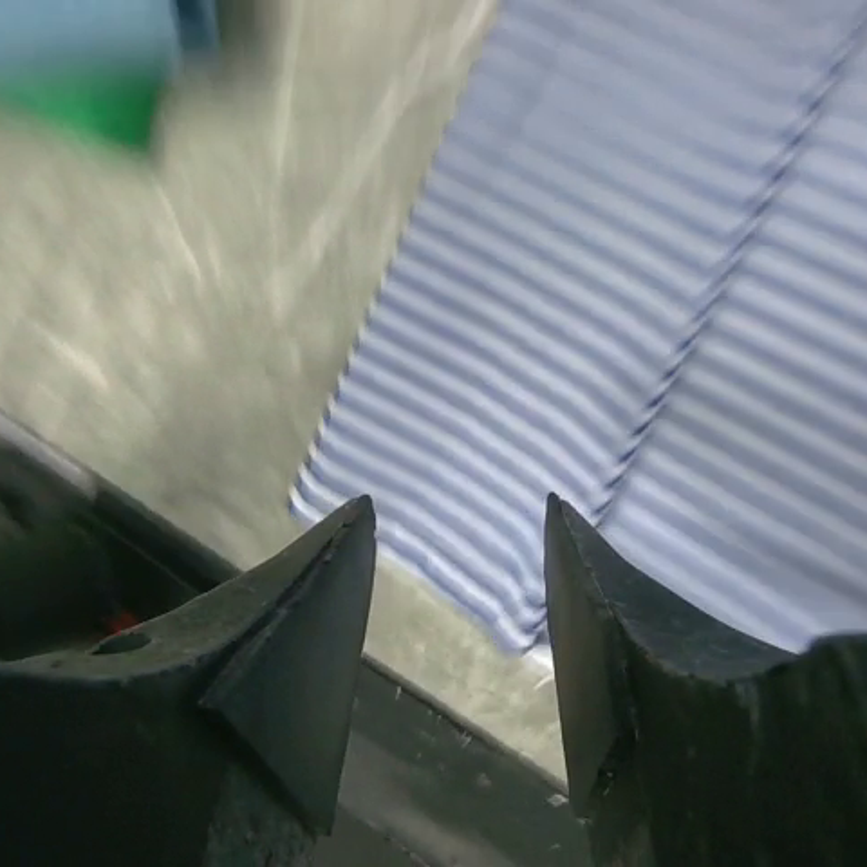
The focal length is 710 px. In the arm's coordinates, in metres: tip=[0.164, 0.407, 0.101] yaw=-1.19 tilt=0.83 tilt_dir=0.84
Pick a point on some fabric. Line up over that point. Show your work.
Fabric: at (690, 208)
Spot straight below the gripper: (595, 446)
Gap right in the image ≈ 0.028 m
Gap up in the image ≈ 0.075 m
Image right, in the arm's axes = (cos(yaw), sin(yaw)) = (cos(-1.19), sin(-1.19)) = (0.372, -0.928)
Image up, in the arm's axes = (-sin(yaw), cos(yaw)) = (0.928, 0.372)
Move = gap right × image right + gap up × image up = 0.028 × (0.372, -0.928) + 0.075 × (0.928, 0.372) = (0.080, 0.002) m
Goal = tip + move = (0.164, 0.407) + (0.080, 0.002) = (0.244, 0.409) m
Length of the move = √(0.080² + 0.002²) = 0.080 m
Lined up before the move (within 0.02 m)? 0.080 ≥ 0.02, so no
